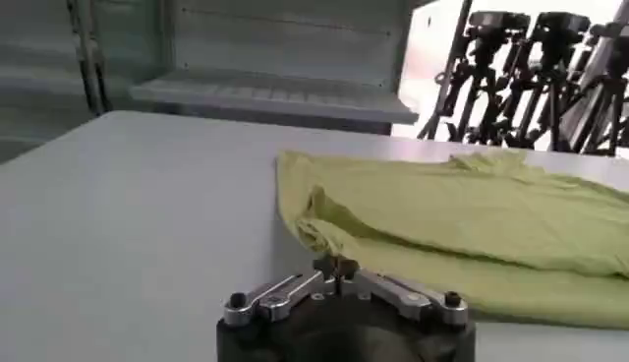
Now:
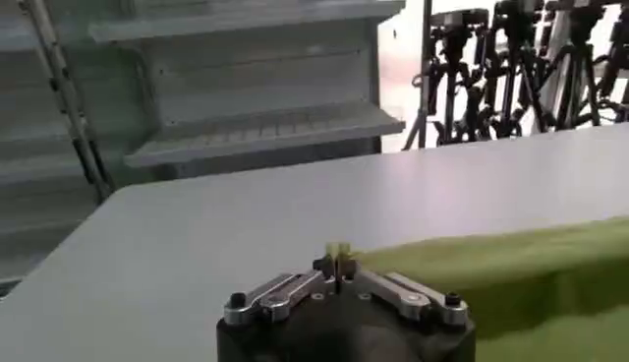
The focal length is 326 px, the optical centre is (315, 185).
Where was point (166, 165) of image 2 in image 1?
[171, 105]
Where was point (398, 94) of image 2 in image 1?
[417, 88]
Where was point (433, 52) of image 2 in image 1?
[464, 51]
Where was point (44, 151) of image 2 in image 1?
[50, 65]
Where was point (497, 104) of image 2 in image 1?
[516, 120]
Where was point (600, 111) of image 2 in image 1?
[618, 149]
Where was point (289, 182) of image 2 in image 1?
[285, 141]
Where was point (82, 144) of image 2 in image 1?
[88, 65]
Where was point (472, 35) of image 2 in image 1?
[507, 42]
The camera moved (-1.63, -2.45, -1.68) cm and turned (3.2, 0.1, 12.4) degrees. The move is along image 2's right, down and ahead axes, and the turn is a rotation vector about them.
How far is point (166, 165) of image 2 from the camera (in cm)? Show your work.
Same point in image 1: (171, 105)
Lens distortion: small
Corrected for the turn = (171, 105) rotated by (-3.2, -0.1, -12.4) degrees = (160, 156)
Parallax in y = 156 - 165 = -9 px, too small to triangulate
Depth ≈ 129.6 cm
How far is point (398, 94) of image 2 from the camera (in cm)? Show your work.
Same point in image 1: (417, 88)
Lens distortion: small
Corrected for the turn = (417, 88) rotated by (-3.2, -0.1, -12.4) degrees = (394, 88)
Parallax in y = 88 - 94 = -6 px, too small to triangulate
Depth ≈ 144.9 cm
